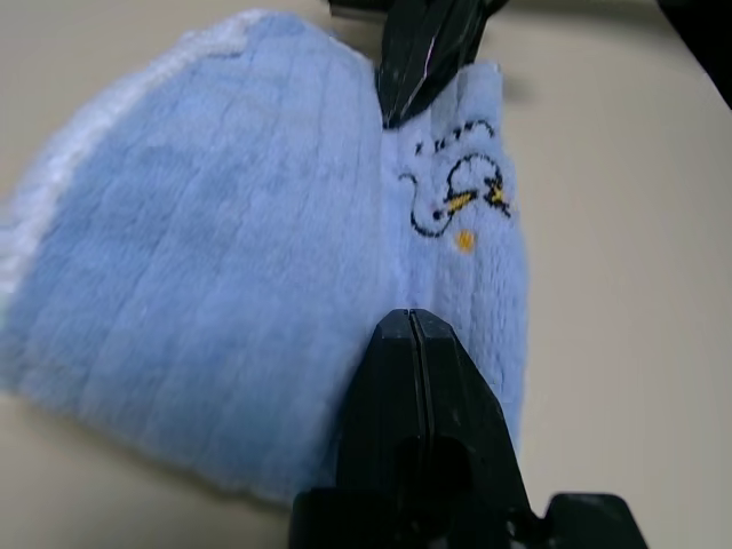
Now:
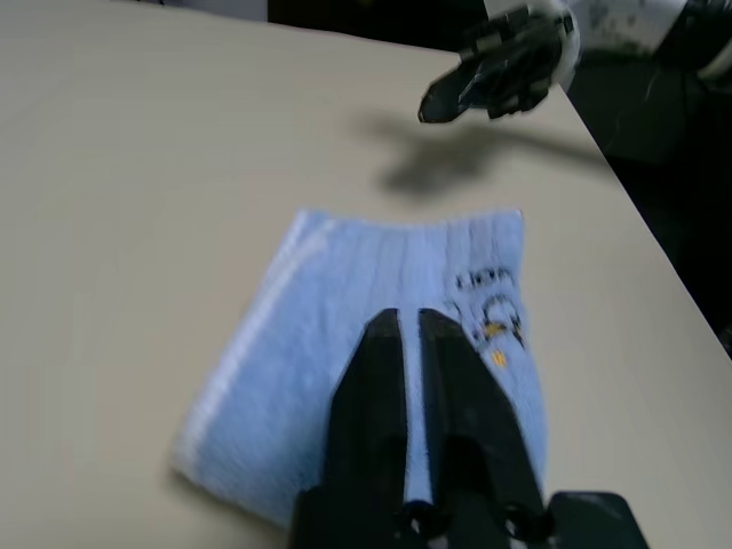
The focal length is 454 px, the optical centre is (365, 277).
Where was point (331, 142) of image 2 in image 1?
out of view
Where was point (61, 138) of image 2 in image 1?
out of view
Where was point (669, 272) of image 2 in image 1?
[714, 119]
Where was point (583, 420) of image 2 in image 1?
[596, 338]
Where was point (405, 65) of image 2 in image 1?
out of view
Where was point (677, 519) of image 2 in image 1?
[724, 470]
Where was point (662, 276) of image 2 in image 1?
[704, 124]
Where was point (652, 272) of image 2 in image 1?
[690, 121]
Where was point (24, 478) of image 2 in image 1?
out of view
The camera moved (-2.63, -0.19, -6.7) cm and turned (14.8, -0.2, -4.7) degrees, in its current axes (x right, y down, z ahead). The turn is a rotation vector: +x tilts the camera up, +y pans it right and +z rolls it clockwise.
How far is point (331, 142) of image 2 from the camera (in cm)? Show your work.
Match in image 1: out of view, so can't triangulate
Depth by eye ≈ 39.6 cm
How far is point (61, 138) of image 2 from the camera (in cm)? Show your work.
Match in image 1: out of view, so can't triangulate
Depth by eye ≈ 34.7 cm
